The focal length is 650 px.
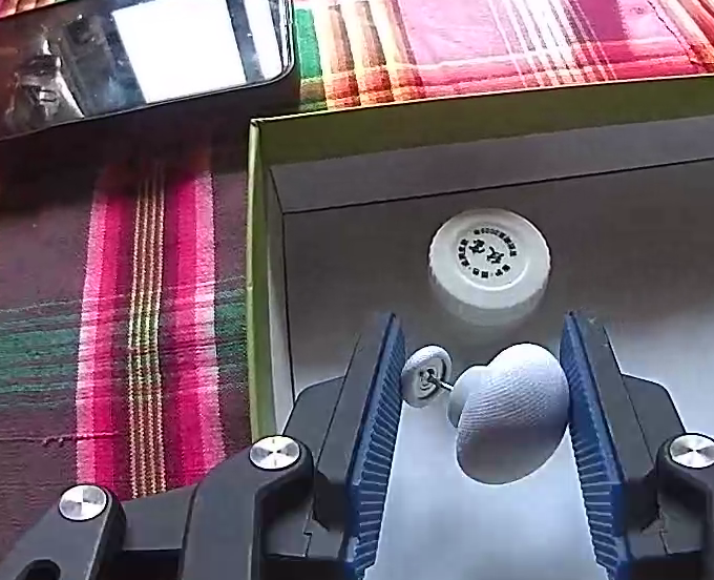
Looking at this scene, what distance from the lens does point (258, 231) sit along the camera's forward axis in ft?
0.441

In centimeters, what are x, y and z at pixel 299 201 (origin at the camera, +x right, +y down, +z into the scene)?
(-1.5, -2.3, 16.7)

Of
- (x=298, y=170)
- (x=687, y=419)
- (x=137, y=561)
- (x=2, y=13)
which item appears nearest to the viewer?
(x=137, y=561)

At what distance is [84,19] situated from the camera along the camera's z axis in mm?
208

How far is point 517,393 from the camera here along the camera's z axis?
0.328ft

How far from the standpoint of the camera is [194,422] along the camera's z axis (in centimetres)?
14.9

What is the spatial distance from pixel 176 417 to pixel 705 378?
0.126 meters

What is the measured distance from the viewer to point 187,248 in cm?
17.2

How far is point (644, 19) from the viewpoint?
202mm

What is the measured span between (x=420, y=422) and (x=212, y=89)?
0.112 metres

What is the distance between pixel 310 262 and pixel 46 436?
8.4cm

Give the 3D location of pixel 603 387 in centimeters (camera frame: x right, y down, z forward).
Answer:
(3.6, 1.5, 9.1)

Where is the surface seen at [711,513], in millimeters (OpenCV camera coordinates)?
(40, 29, 66)

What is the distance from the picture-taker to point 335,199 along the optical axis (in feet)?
0.548

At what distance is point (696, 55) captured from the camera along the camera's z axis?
0.192 metres

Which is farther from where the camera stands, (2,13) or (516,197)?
(2,13)

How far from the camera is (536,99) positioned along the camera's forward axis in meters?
0.143

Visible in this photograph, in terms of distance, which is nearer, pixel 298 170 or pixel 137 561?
pixel 137 561

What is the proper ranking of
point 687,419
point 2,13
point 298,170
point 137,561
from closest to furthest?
1. point 137,561
2. point 687,419
3. point 298,170
4. point 2,13

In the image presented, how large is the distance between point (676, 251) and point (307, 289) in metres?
0.096

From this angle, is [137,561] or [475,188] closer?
[137,561]

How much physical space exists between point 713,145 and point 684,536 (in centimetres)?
13.4

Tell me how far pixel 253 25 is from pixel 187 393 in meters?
0.118
